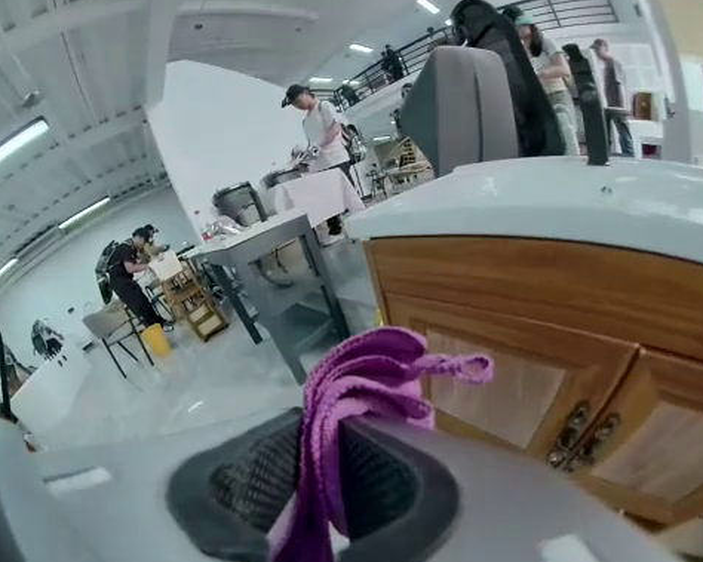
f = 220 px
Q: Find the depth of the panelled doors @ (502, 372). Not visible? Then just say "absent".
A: roughly 9.5 inches
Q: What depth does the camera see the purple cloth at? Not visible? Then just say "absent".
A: roughly 3.4 inches
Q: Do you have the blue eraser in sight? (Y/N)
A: N
